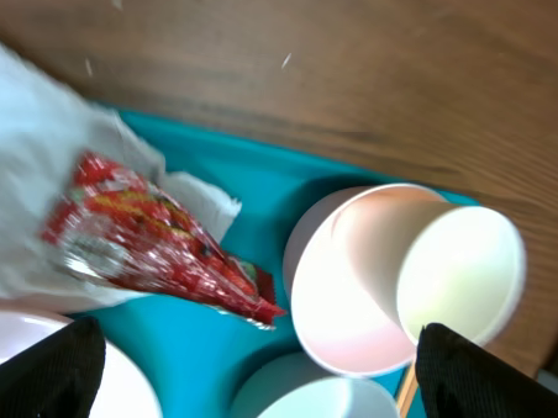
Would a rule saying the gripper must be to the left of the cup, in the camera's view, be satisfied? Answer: Yes
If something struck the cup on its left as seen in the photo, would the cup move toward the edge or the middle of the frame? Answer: The edge
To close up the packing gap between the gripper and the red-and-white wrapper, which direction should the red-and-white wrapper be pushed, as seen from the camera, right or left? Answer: Right
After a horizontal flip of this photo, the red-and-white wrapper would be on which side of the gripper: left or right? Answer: Right
